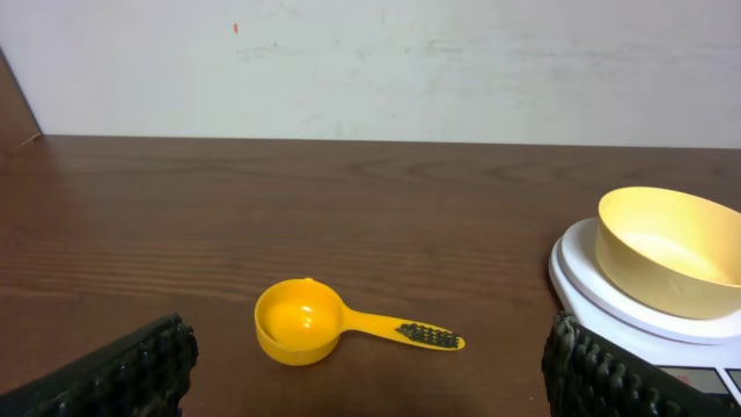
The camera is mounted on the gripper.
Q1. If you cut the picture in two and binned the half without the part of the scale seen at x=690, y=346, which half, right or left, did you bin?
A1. left

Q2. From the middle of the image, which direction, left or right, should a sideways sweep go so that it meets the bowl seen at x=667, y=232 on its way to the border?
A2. right

